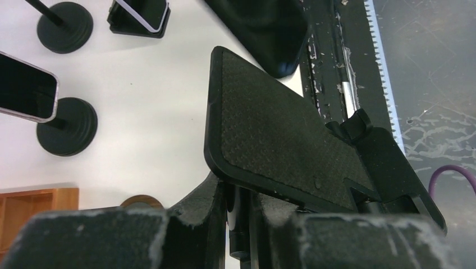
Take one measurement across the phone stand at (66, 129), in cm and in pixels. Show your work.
Actual size ≈ 11.1 cm
Edge pixels: (48, 151), (89, 104)
Apparent size = √((89 − 48)² + (151 − 104)²) = 62 px
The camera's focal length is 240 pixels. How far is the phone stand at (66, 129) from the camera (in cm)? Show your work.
Distance = focal length × actual size ÷ apparent size = 240 × 11.1 ÷ 62 = 43.0 cm
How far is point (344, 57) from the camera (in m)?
0.429
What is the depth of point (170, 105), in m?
0.445
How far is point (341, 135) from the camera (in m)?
0.136
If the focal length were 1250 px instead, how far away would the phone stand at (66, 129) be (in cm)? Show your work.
Distance = focal length × actual size ÷ apparent size = 1250 × 11.1 ÷ 62 = 223.8 cm
